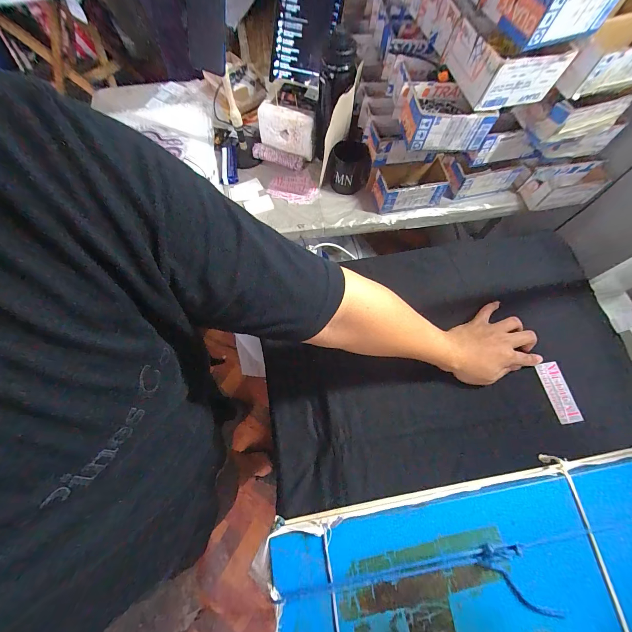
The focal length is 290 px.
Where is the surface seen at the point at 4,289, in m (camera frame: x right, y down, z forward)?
(-0.139, -0.012, 0.130)

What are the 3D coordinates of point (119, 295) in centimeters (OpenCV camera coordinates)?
(-11.0, -1.2, 16.4)

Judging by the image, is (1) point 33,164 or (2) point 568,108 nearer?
(1) point 33,164

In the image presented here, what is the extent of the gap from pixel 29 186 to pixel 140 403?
0.139 meters

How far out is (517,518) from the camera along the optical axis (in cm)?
29.3

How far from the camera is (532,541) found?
0.935ft

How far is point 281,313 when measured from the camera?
9.37 inches

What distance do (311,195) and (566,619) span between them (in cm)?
83.0

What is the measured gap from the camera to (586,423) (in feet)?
1.498

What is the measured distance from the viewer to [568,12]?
0.439 metres

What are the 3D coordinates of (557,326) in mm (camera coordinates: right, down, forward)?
(430, 19, 519)

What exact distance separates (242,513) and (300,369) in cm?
107.2

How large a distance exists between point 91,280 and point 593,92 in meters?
0.862

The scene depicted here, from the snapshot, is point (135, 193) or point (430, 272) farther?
point (430, 272)

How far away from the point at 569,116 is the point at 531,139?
0.067 metres

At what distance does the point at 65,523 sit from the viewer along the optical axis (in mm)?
194

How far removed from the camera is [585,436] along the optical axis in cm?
44.3

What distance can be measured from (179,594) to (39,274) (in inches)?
58.33

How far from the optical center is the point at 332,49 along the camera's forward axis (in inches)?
23.07

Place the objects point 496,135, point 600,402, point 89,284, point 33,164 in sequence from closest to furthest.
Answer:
1. point 33,164
2. point 89,284
3. point 600,402
4. point 496,135

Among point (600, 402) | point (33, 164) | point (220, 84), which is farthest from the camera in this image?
point (220, 84)

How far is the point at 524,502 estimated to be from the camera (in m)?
0.300

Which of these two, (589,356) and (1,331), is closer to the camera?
(1,331)
